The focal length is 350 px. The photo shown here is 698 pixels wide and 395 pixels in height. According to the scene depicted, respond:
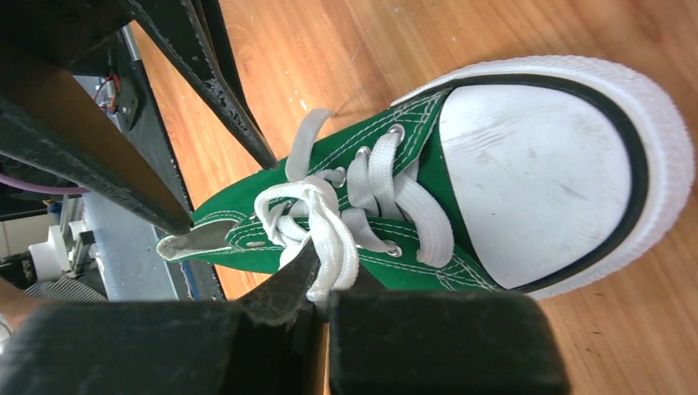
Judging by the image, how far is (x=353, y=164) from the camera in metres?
0.142

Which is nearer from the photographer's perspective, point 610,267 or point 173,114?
point 610,267

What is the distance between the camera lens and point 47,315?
33mm

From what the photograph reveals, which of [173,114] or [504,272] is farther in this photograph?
[173,114]

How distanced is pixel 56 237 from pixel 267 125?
998 mm

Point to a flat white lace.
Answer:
[335, 251]

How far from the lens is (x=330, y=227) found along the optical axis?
0.113 meters

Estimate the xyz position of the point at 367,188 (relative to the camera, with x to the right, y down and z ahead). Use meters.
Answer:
(0.009, -0.003, 0.137)

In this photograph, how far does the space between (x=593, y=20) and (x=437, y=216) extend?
85 mm

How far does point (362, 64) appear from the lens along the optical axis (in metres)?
0.189

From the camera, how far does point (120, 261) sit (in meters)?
0.633

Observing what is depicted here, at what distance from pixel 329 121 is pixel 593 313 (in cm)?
15.9

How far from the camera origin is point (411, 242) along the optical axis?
135mm

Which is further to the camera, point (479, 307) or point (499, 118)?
point (499, 118)

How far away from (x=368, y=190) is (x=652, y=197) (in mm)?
84

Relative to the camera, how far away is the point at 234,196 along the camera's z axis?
20.4 centimetres

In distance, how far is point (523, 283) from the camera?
0.386ft

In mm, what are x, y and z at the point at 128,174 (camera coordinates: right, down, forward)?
(-72, -7, 116)
